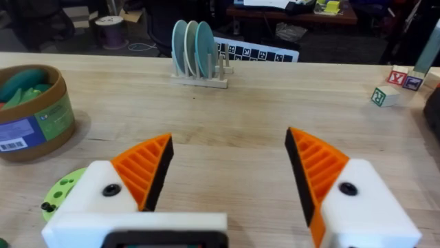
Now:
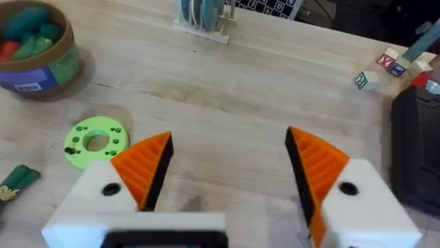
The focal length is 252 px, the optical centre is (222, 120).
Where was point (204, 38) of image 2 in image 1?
[203, 86]
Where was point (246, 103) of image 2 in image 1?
[257, 136]
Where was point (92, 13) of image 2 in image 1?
[92, 82]
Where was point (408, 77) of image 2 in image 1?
[429, 89]
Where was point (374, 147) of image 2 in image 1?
[424, 161]
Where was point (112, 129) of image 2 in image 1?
hidden
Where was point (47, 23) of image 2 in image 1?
[42, 83]
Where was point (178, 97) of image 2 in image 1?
[179, 140]
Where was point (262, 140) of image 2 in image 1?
[284, 170]
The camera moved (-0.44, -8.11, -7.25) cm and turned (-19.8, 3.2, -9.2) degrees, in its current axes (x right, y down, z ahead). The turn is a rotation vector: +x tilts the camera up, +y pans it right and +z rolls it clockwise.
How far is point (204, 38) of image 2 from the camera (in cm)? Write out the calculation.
Same point in image 1: (203, 86)
Lens distortion: small
Without the rotation = (203, 86) rotated by (19.8, -3.2, 9.2) degrees = (200, -16)
Shift in y = -16 - 38 = -54 px
Pixels from centre = -16 - 120 = -136 px
Depth = (focal length * move down - pixels from centre * move ahead) / shift = (252 * (-8.11) - (-136) * (-7.25)) / (-54) = (-2043.72 - 986) / (-54) = -3029.72 / (-54) = 56.1 cm
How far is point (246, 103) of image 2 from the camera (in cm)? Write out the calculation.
Same point in image 1: (257, 136)
Lens distortion: small
Without the rotation = (257, 136) rotated by (19.8, -3.2, 9.2) degrees = (248, 52)
Shift in y = 52 - 103 = -51 px
Pixels from centre = 52 - 120 = -68 px
Depth = (focal length * move down - pixels from centre * move ahead) / shift = (252 * (-8.11) - (-68) * (-7.25)) / (-51) = (-2043.72 - 493) / (-51) = -2536.72 / (-51) = 49.7 cm
